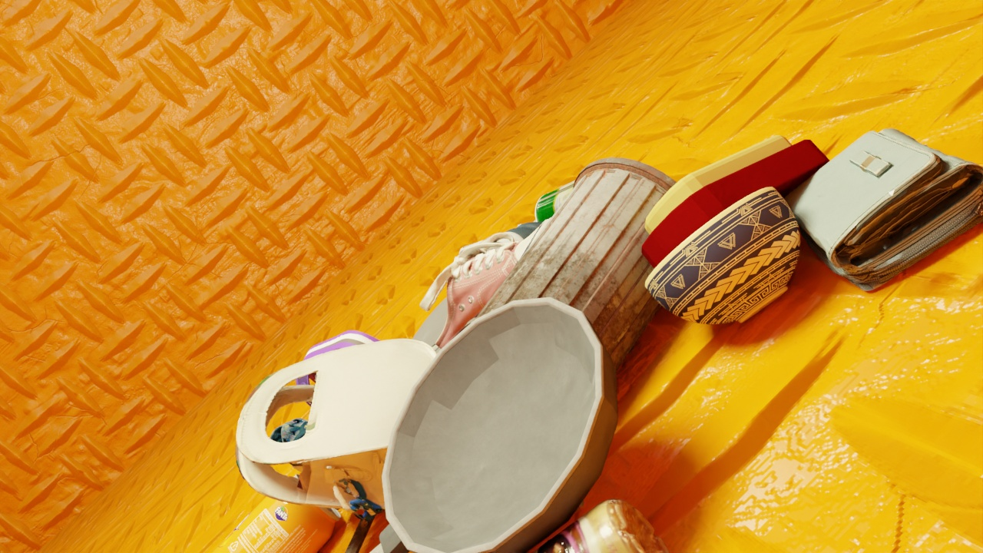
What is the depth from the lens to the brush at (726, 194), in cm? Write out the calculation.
Edges: (642, 247), (820, 150)
Physical size parallel to the image plane ≈ 15.8 cm
Apparent size = √((820 - 642)² + (247 - 150)²) = 203 px
Focal length ≈ 700 px
Distance from the camera = focal length · physical size / apparent size = 700 · 15.8 / 203 = 54.5 cm
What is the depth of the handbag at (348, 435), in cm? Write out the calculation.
Edges: (244, 478), (436, 350)
Physical size parallel to the image plane ≈ 22.6 cm
Apparent size = √((436 - 244)² + (478 - 350)²) = 231 px
Distance from the camera = focal length · physical size / apparent size = 700 · 22.6 / 231 = 68.5 cm
